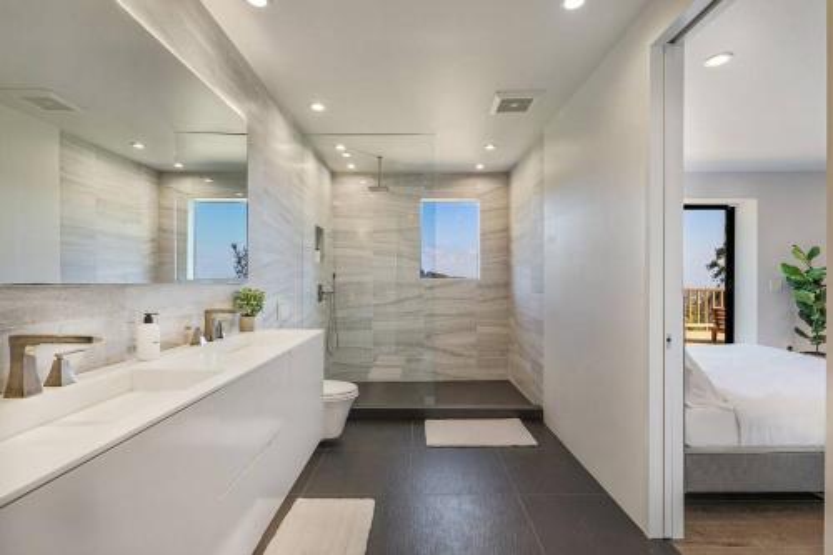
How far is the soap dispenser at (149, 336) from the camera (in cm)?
180.1
